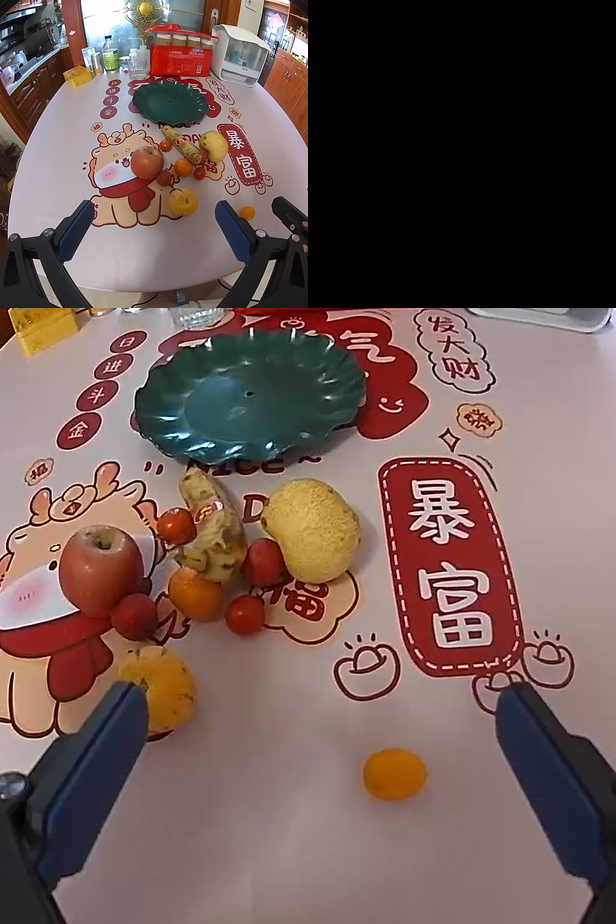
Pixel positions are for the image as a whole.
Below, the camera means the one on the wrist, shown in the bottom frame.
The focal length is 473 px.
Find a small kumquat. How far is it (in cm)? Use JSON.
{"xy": [395, 773], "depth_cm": 24.6}
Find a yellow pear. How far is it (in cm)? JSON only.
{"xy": [314, 530], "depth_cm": 30.4}
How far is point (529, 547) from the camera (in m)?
0.36
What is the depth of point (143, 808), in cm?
25.4
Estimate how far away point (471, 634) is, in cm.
32.1
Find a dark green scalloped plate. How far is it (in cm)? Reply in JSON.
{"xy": [248, 400], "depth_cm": 47.0}
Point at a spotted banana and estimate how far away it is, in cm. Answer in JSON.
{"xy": [210, 531], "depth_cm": 30.8}
